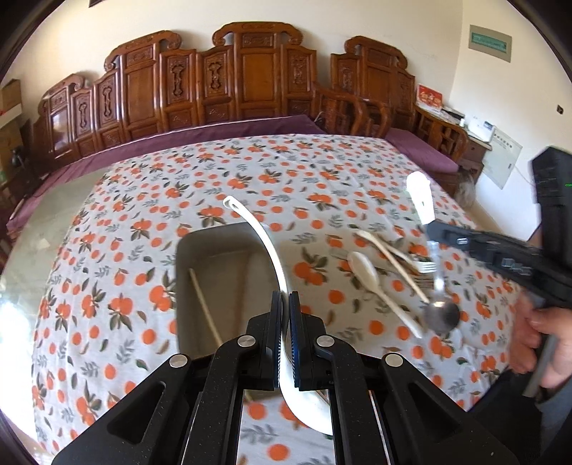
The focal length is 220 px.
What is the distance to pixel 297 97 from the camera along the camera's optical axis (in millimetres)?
1103

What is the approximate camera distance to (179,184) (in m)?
0.44

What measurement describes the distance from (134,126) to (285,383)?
4.791ft

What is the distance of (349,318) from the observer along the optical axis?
0.845ft

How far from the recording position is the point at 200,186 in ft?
1.42

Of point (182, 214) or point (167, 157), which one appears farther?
point (167, 157)

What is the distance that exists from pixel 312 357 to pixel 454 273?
14.87 inches

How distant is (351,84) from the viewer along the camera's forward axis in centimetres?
110.4

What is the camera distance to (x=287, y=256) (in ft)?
1.05

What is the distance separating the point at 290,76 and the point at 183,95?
24.79 inches

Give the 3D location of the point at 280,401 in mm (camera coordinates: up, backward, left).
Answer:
(-165, -186, 5)

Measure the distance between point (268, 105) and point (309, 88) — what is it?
275 millimetres

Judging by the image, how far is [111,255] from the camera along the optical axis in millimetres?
294

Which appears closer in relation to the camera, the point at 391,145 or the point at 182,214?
the point at 182,214

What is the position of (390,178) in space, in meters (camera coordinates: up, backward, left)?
(0.170, -0.512, -0.275)

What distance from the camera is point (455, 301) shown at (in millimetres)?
271

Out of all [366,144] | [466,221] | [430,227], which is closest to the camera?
[430,227]
